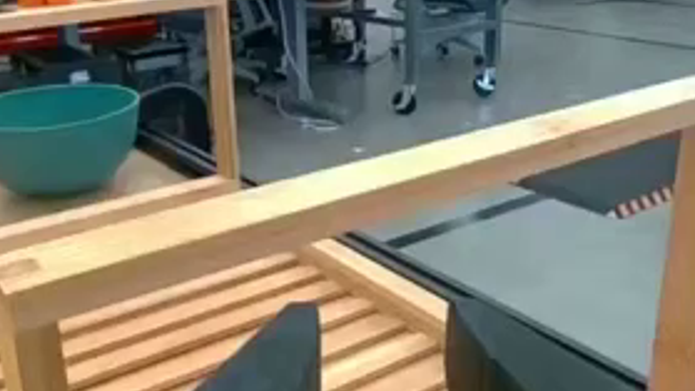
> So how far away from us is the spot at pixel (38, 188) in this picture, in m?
That's 0.63 m.
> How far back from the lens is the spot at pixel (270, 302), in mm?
475 mm.
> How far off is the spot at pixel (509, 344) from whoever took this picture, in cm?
Approximately 9 cm.
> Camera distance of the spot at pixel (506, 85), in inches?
Roughly 177 in.
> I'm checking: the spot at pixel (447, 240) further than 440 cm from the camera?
no
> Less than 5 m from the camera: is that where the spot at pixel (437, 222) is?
yes
